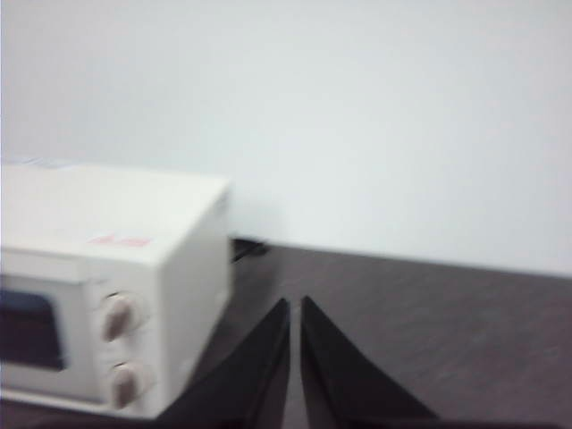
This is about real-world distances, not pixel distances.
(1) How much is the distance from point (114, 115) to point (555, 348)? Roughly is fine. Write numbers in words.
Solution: seventy-eight centimetres
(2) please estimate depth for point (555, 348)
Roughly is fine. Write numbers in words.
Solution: fifty-six centimetres
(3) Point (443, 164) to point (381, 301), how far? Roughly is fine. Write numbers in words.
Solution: twenty-five centimetres
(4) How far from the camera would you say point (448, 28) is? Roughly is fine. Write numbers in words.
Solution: sixty centimetres
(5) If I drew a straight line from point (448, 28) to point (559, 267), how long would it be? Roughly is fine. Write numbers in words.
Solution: forty-seven centimetres
